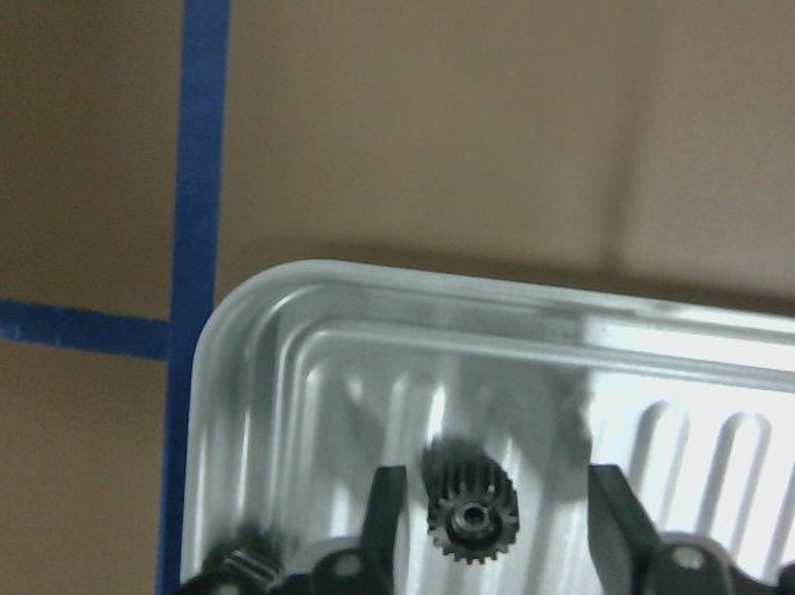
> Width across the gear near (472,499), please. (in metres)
Around 0.021 m.
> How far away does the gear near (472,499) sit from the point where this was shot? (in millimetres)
Around 150 mm.
